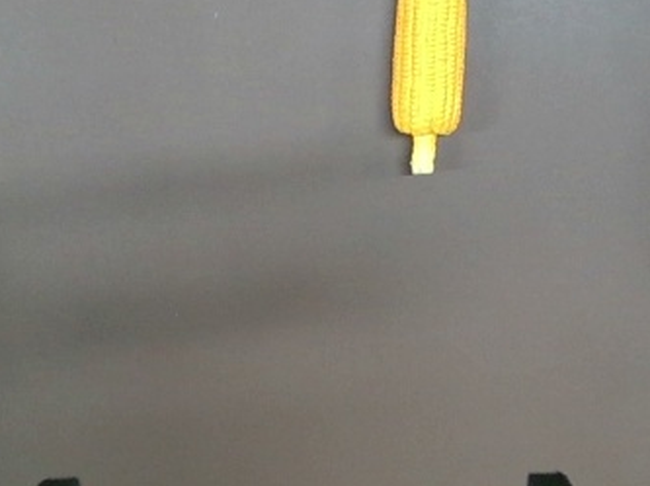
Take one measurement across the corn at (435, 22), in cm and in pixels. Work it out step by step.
Real size ≈ 4.8 cm
Edge pixels: (397, 20), (465, 24)
Size in the image = √((465 - 397)² + (24 - 20)²) = 68 px
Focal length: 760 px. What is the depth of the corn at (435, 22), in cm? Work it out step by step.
Depth = focal length × real size / size in the image = 760 × 4.8 / 68 = 53.6 cm
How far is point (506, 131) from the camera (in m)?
0.576
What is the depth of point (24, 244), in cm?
61.4
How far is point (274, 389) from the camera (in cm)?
63.0
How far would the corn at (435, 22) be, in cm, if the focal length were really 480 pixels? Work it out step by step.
Depth = focal length × real size / size in the image = 480 × 4.8 / 68 = 33.9 cm
